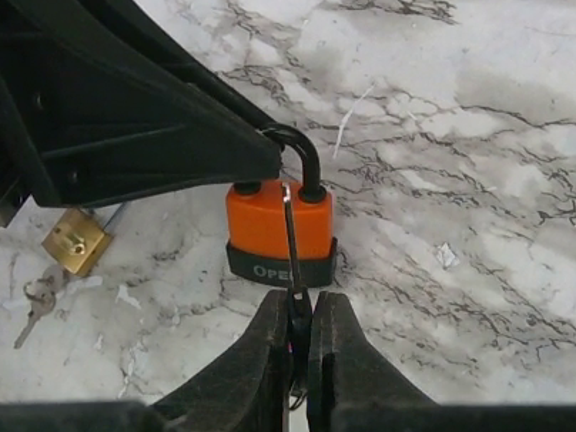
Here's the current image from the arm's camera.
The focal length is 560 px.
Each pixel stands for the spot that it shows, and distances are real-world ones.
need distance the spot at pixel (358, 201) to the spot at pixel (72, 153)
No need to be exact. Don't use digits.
five inches
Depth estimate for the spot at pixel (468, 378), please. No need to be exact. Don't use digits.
eight inches
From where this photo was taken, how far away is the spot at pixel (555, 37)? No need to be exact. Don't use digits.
ten inches
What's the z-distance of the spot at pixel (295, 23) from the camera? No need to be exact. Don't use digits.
twelve inches
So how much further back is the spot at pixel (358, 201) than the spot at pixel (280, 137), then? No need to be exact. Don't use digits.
two inches
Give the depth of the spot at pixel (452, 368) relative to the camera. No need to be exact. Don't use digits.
nine inches
